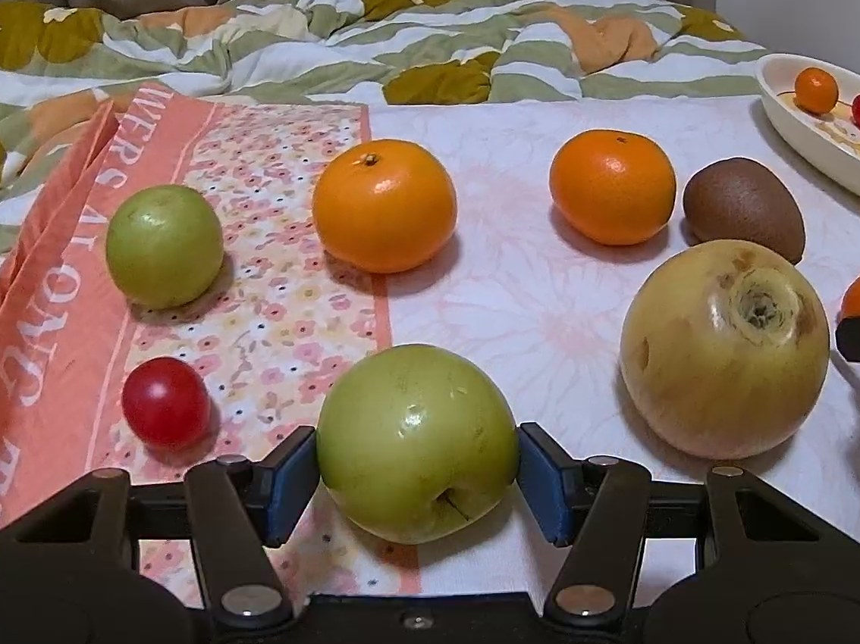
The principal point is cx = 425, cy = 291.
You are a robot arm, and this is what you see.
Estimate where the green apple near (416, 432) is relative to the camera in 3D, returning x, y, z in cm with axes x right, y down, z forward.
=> [-0.1, 2.8, 12.6]
